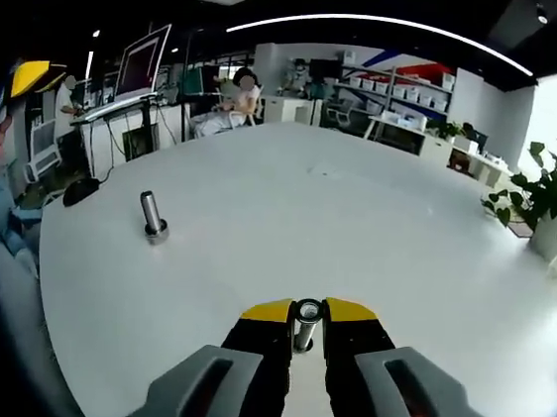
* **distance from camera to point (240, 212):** 32.0 cm
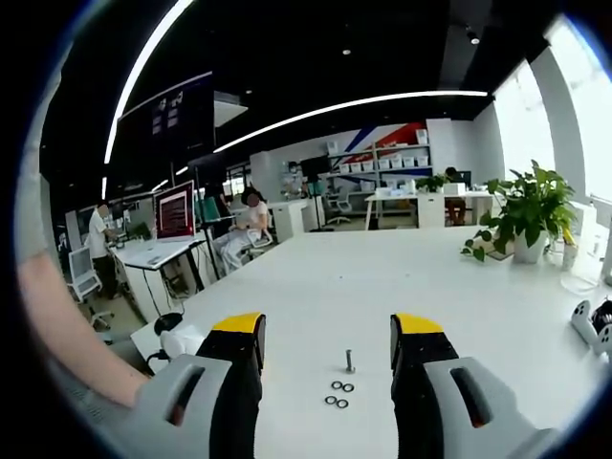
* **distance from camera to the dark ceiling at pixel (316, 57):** 222.8 cm
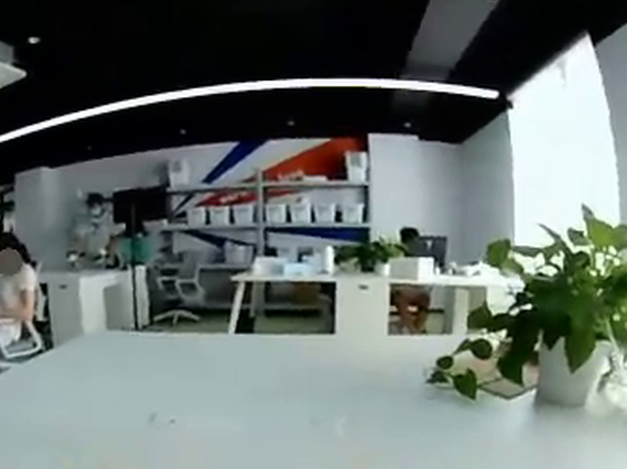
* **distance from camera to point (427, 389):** 71.0 cm
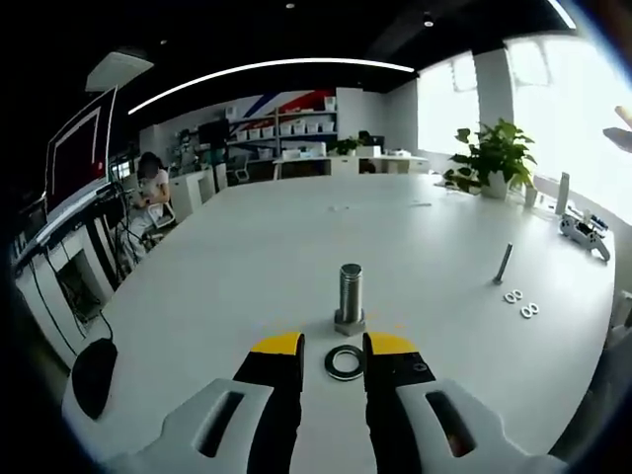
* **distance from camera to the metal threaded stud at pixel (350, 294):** 16.1 cm
